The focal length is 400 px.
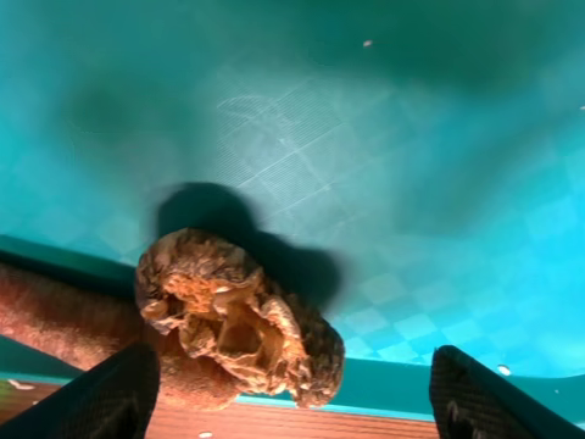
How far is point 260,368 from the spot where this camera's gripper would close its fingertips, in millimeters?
17

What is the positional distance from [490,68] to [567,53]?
0.050ft

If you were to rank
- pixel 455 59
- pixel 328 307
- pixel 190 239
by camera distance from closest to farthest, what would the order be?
pixel 455 59 → pixel 190 239 → pixel 328 307

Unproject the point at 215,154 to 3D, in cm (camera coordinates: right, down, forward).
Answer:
(-1.9, -1.6, 9.7)

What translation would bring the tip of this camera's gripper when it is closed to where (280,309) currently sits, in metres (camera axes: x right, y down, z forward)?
(-0.003, -0.011, 0.008)

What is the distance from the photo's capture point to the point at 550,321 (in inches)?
5.30

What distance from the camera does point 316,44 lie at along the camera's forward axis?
80 millimetres

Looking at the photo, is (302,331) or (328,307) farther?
(328,307)

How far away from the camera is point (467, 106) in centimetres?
8.8

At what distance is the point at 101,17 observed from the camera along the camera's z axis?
0.078m

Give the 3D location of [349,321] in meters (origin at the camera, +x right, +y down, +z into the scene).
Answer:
(0.020, 0.035, 0.137)

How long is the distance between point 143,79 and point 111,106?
0.011 metres

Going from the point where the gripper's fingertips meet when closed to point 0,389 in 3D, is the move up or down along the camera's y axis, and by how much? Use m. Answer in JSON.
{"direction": "down", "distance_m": 0.043}

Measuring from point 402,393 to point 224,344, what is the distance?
8.3 centimetres

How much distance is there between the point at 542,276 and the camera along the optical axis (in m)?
0.121

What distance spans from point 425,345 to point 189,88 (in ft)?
0.391

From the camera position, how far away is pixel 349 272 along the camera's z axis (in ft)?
0.398

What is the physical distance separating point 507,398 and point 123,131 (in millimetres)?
96

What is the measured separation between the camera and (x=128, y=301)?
12.7 cm

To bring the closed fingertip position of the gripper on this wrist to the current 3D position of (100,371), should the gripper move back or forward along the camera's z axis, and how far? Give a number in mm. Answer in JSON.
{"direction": "back", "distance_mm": 20}

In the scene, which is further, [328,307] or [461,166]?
[328,307]

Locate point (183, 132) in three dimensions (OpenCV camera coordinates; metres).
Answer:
(-0.025, -0.020, 0.093)

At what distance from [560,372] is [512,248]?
0.079 m

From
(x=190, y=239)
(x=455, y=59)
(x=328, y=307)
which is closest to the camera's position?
(x=455, y=59)

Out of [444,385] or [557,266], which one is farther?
[557,266]

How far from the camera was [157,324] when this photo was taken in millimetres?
109

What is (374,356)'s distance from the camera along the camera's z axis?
0.492ft
